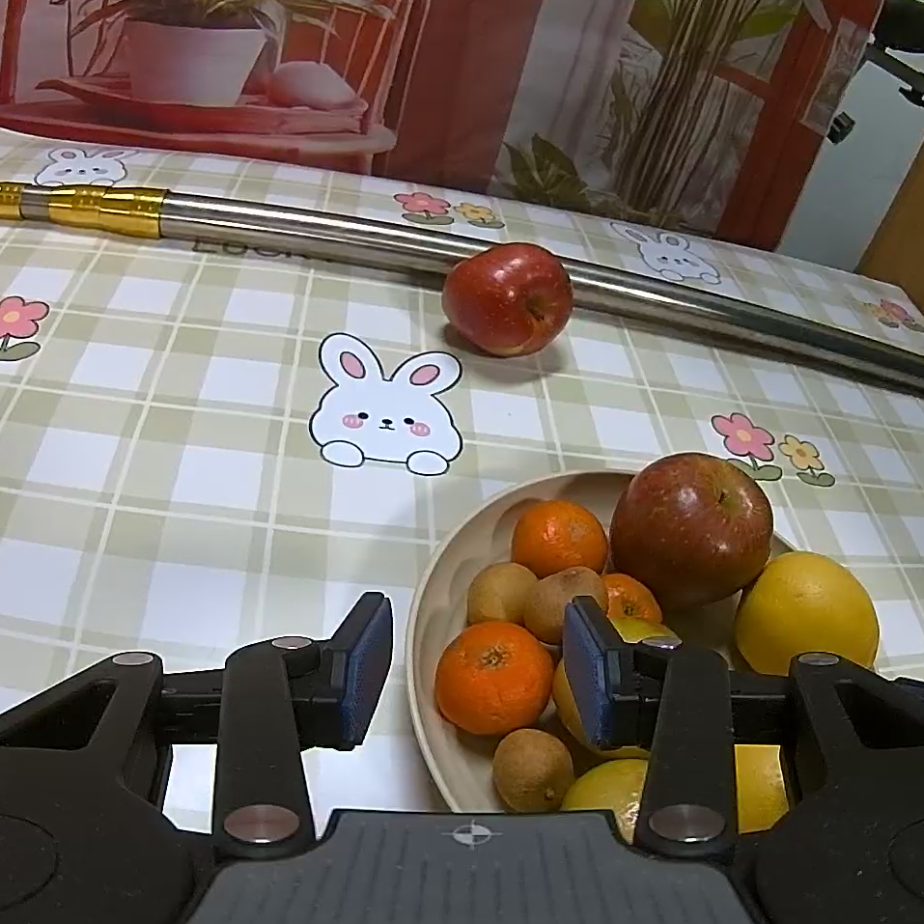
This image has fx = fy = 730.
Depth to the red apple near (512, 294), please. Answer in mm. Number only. 349
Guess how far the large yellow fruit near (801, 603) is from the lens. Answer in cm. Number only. 21.8
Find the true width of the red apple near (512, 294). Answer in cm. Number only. 6.3
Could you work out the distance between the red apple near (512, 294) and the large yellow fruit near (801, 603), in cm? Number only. 20.2
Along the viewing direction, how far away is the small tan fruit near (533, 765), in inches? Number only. 7.1
